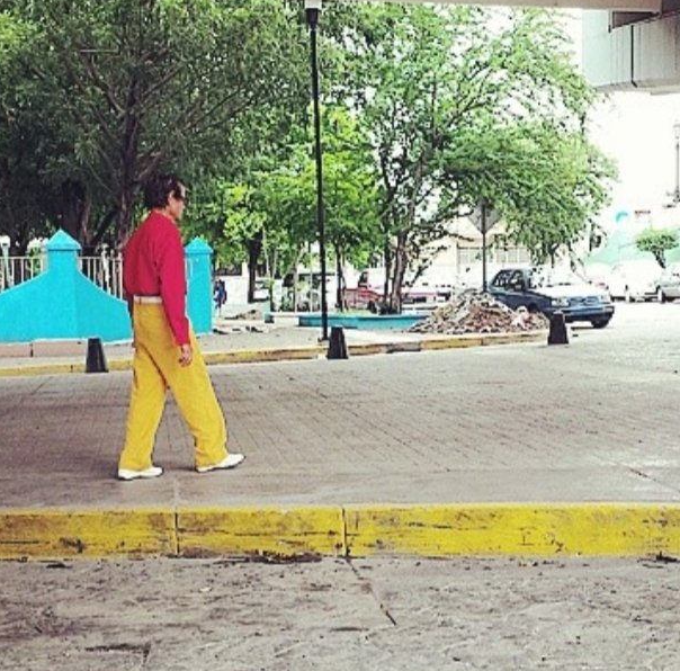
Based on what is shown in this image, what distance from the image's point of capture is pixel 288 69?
2720 centimetres

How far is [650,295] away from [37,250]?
25405 mm

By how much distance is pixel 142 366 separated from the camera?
777 cm

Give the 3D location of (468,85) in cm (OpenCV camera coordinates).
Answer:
(291, -563, 3139)

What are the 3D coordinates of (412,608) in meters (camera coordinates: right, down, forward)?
(0.29, 1.09, 5.47)

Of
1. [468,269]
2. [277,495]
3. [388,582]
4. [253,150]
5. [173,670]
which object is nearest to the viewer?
[173,670]

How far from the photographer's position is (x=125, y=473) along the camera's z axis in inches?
309

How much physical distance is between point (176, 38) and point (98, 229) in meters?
9.83

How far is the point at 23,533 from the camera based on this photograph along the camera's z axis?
22.0ft

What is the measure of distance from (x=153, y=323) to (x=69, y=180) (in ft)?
79.8

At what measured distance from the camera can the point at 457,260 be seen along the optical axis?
71.0 m

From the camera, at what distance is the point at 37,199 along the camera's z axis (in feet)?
107

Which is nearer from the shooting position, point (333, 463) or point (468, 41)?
point (333, 463)

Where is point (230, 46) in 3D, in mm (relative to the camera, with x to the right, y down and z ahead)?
(-2038, -5402, 26545)

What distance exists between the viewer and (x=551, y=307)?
1140 inches

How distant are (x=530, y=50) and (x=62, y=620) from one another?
27.4 meters

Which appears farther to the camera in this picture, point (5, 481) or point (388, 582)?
point (5, 481)

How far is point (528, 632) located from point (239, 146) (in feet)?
82.3

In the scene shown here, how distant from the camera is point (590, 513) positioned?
20.9ft

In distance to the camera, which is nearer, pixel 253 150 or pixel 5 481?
pixel 5 481

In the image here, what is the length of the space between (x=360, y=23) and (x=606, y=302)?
8.27 m

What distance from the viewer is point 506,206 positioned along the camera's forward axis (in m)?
31.3

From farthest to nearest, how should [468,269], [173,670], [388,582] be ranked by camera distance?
[468,269], [388,582], [173,670]
